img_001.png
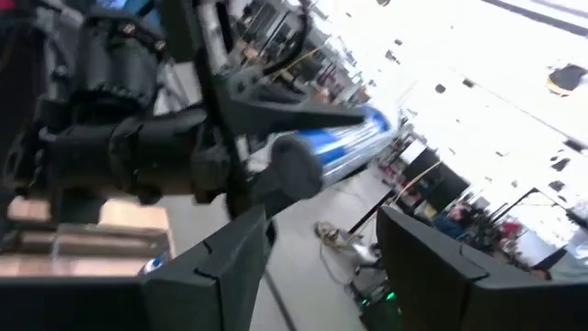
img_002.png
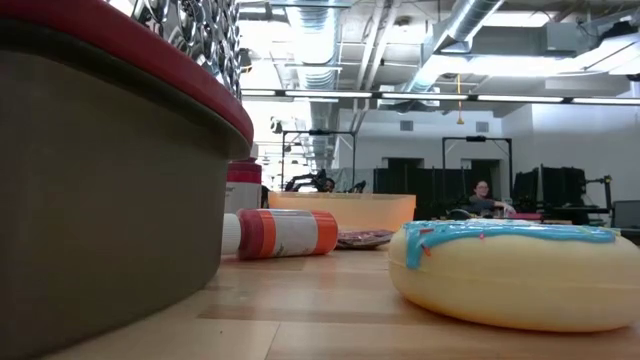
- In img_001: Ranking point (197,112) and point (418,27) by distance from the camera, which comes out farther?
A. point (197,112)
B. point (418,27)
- B
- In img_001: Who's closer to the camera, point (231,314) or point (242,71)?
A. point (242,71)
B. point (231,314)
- B
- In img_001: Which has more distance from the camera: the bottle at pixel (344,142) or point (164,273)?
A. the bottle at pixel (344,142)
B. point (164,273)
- A
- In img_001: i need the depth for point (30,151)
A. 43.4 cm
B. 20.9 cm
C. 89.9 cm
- B
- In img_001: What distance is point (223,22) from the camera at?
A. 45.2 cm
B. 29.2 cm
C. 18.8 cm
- C
